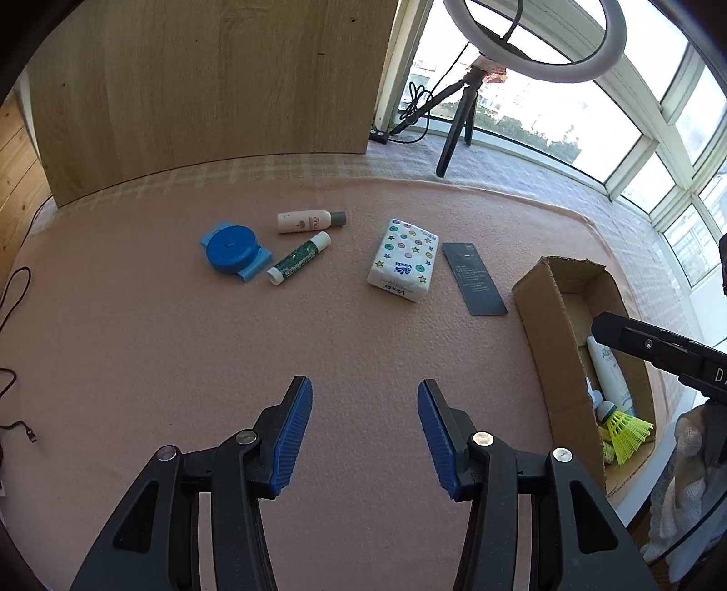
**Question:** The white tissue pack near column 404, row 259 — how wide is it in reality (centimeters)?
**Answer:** 5.5 cm

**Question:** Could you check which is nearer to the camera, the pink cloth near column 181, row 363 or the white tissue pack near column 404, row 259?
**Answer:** The pink cloth

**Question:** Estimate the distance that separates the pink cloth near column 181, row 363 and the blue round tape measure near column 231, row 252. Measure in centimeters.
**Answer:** 10.7 cm

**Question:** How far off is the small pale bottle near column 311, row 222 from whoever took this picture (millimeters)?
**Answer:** 270 mm

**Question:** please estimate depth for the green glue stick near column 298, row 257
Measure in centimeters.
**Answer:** 24.8 cm

